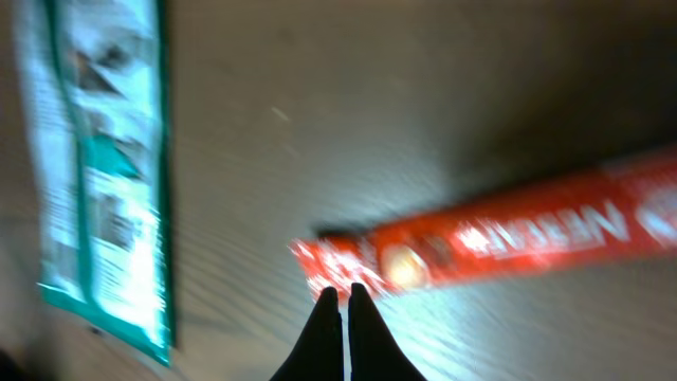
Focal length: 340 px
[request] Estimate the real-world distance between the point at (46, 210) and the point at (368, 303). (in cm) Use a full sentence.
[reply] The point at (46, 210) and the point at (368, 303) sit about 32.0 cm from each other.
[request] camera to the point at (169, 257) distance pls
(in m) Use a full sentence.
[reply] From the viewpoint of this photo, the point at (169, 257) is 0.220 m away.
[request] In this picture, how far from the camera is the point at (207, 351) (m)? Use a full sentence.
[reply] The distance between the lens and the point at (207, 351) is 0.221 m.
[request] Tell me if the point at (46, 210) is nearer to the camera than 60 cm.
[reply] Yep
